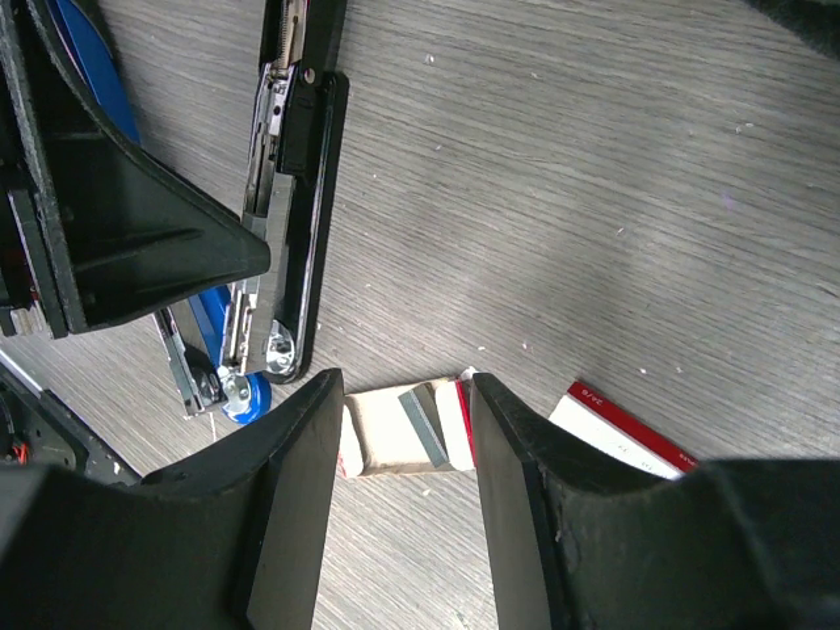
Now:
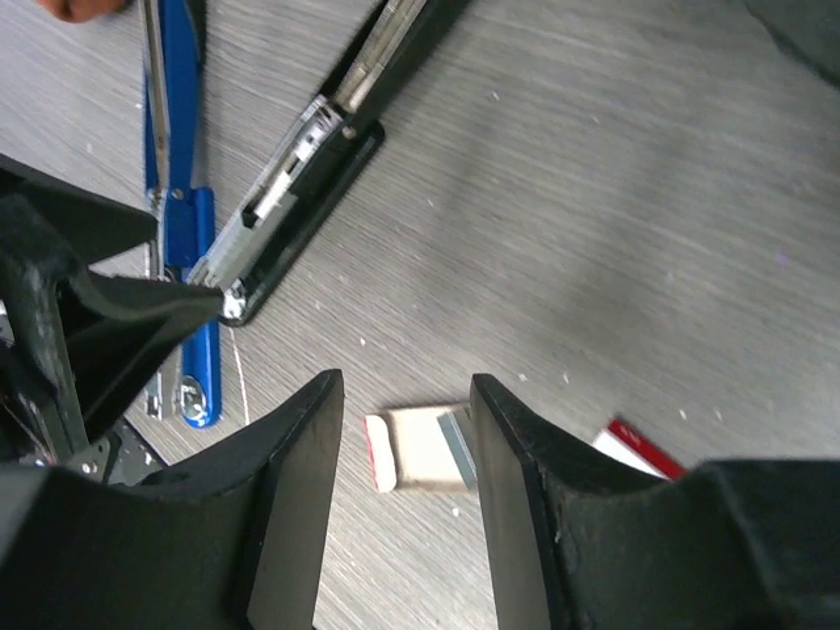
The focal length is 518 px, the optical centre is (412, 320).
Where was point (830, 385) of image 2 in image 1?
[785, 329]
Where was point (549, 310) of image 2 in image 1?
[503, 277]
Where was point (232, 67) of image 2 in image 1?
[164, 53]
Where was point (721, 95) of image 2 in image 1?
[658, 38]
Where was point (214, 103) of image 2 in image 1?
[150, 91]
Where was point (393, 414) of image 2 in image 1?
[355, 397]
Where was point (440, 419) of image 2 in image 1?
[401, 398]
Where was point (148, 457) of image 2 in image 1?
[117, 466]
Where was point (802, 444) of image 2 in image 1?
[763, 391]
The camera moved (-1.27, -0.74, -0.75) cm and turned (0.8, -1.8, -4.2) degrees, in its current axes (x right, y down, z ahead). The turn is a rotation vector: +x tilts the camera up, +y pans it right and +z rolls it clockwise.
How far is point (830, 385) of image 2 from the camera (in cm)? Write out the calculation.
Same point in image 1: (785, 329)
Lens distortion: small
Without the rotation = (785, 329) rotated by (-0.8, 1.8, 4.2) degrees = (809, 365)
Shift in x = 809 - 830 = -21 px
Pixels from centre = 809 - 412 = 397 px
Depth = (focal length * move right - pixels from centre * move ahead) / shift = (518 * (-1.27) - 397 * (-0.75)) / (-21) = (-657.86 - (-297.75)) / (-21) = -360.11 / (-21) = 17.1 cm
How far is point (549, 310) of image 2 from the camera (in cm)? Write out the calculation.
Same point in image 1: (503, 277)
Lens distortion: small
Without the rotation = (503, 277) rotated by (-0.8, 1.8, 4.2) degrees = (522, 291)
Shift in x = 522 - 549 = -27 px
Pixels from centre = 522 - 412 = 110 px
Depth = (focal length * move right - pixels from centre * move ahead) / shift = (518 * (-1.27) - 110 * (-0.75)) / (-27) = (-657.86 - (-82.5)) / (-27) = -575.36 / (-27) = 21.3 cm
